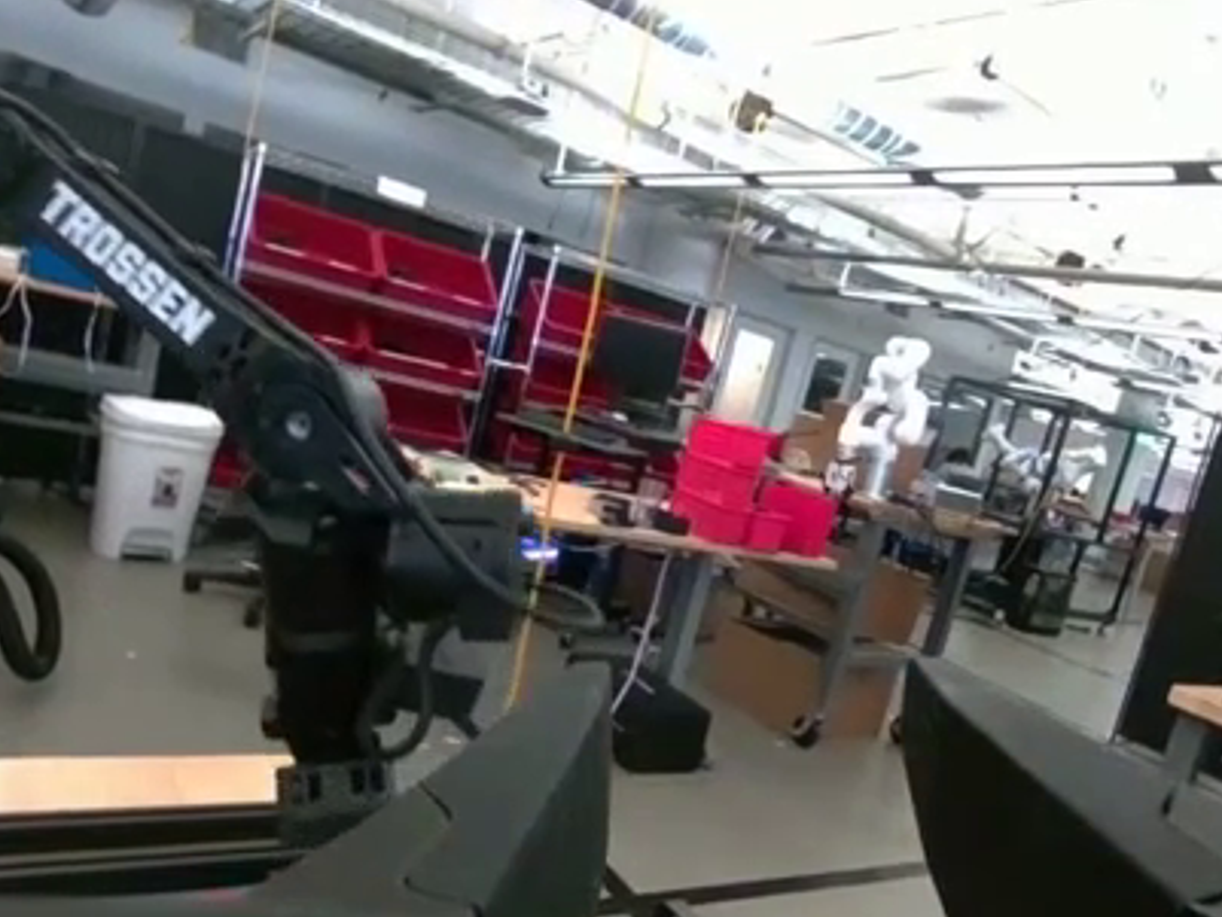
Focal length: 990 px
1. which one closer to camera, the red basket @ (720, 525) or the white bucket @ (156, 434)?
red basket
